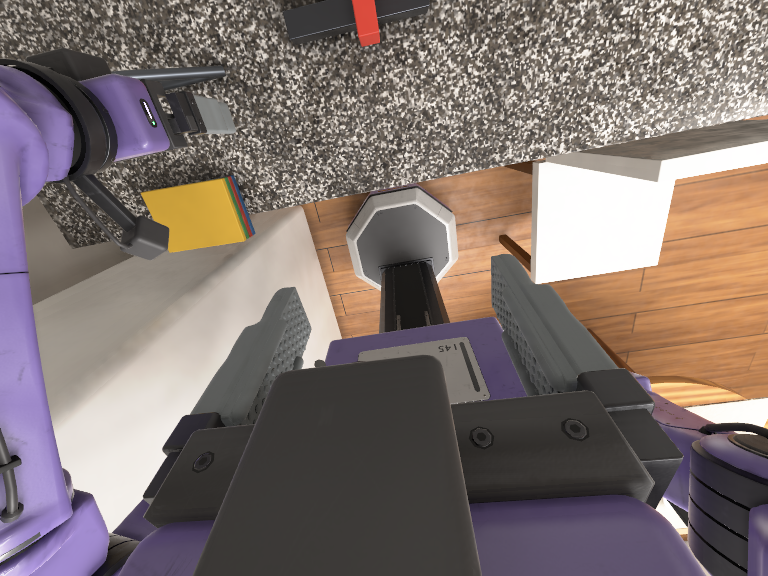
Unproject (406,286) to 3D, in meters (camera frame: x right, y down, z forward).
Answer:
(0.087, -0.006, 1.210)

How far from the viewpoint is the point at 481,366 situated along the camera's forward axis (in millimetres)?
489

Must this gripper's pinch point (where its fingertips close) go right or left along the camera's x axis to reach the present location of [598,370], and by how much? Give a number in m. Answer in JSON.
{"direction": "right", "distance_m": 0.050}

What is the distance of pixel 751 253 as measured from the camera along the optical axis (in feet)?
5.37

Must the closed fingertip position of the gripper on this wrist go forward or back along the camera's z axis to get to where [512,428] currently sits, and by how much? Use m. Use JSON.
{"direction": "back", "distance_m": 0.095}

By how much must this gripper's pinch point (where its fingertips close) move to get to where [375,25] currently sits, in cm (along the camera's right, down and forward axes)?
(-1.7, -36.6, 27.5)

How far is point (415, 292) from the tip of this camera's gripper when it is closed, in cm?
100.1

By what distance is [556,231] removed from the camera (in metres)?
1.11

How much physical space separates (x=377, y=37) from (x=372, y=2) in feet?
0.13

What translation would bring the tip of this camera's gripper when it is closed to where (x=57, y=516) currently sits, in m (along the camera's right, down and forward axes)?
(-0.203, 0.135, 0.032)

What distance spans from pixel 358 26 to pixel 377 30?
2.7cm

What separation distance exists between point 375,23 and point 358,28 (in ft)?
0.08

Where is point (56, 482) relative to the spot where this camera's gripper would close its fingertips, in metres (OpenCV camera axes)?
(-0.202, 0.114, 0.031)

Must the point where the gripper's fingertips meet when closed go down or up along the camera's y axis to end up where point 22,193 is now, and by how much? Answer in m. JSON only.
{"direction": "up", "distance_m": 0.055}

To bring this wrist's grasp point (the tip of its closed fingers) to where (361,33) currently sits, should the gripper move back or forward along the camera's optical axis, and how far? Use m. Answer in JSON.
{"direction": "forward", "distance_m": 0.280}

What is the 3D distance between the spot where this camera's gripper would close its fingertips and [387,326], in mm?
836

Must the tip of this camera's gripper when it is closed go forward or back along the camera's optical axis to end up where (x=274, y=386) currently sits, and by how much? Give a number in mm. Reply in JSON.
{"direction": "back", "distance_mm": 103}

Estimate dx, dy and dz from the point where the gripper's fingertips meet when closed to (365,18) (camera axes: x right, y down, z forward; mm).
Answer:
(-31, -373, 272)

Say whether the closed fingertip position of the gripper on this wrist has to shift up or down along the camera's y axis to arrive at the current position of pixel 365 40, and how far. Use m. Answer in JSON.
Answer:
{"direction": "up", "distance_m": 0.367}

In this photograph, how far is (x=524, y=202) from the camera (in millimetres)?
1536
